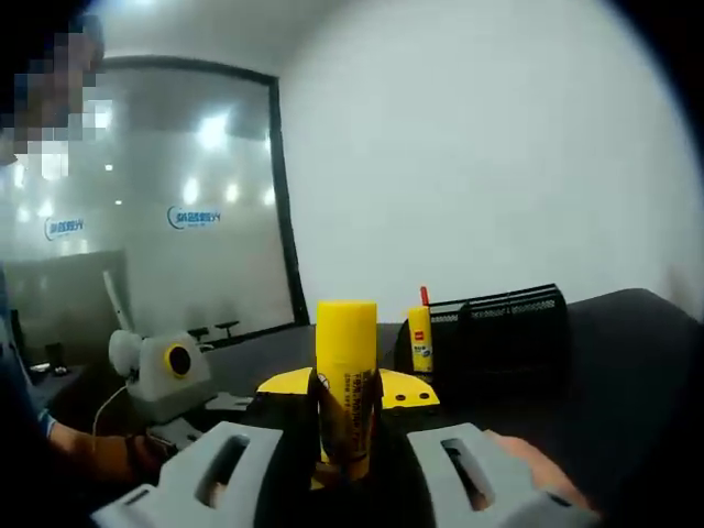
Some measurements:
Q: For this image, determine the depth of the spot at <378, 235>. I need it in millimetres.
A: Around 729 mm.
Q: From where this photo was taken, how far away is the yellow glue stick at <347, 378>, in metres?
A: 0.097 m from the camera.
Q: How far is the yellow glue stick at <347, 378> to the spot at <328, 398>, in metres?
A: I get 0.016 m.
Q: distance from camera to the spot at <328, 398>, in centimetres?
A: 9.9 cm from the camera.
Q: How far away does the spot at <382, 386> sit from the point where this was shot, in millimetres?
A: I'd estimate 92 mm.
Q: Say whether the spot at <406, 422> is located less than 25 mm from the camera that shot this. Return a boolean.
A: False
